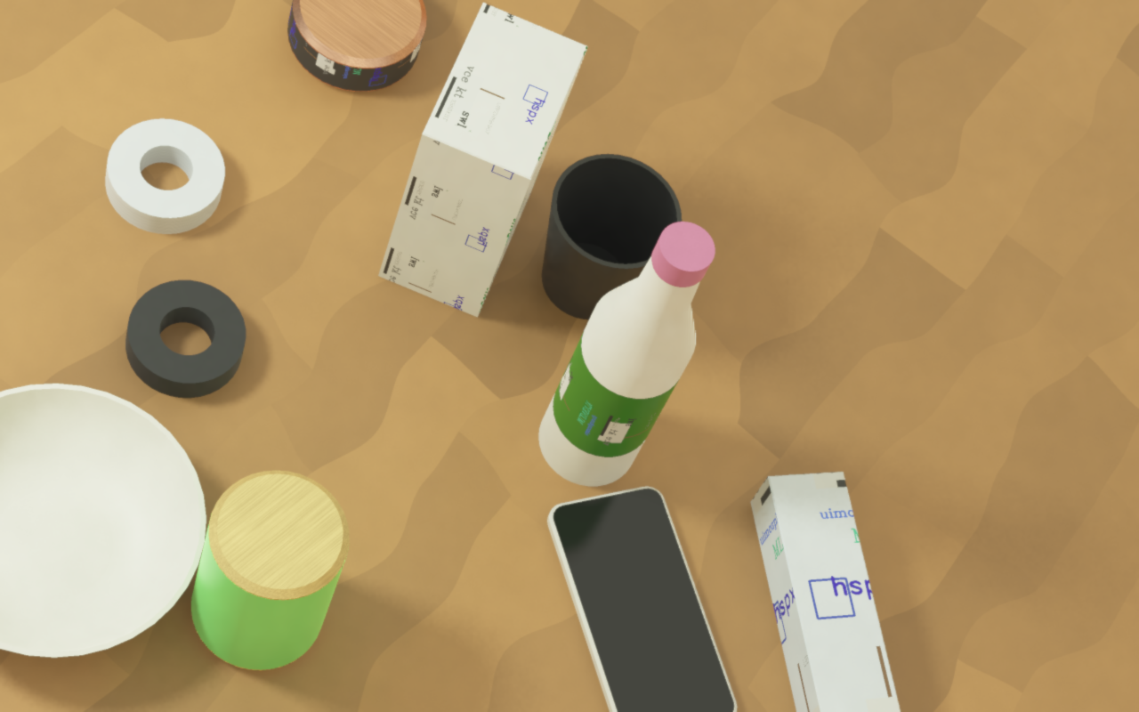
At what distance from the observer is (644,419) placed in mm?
1420

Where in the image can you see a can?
[269,569]

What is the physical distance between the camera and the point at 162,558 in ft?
4.565

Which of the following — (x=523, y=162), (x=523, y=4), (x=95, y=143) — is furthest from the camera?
(x=523, y=4)

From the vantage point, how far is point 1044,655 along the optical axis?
150.3 cm

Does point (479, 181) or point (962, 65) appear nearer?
point (479, 181)

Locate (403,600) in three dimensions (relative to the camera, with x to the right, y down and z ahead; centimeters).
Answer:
(-9.5, 13.9, 142.9)

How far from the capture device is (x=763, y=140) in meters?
1.638

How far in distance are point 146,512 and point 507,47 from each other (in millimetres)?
333

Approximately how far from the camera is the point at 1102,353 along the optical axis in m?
1.618

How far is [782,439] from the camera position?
5.034 ft

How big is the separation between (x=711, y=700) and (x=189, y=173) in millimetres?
447

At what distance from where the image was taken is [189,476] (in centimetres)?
139.3

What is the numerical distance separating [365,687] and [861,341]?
400 millimetres

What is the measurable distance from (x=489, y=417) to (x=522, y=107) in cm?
19.7

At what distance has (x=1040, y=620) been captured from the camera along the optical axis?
1.514m

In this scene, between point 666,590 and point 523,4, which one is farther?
point 523,4

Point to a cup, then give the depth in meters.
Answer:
[604, 225], 1.551 meters

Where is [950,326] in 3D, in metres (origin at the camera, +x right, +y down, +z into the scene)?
(0.244, -0.019, 1.602)
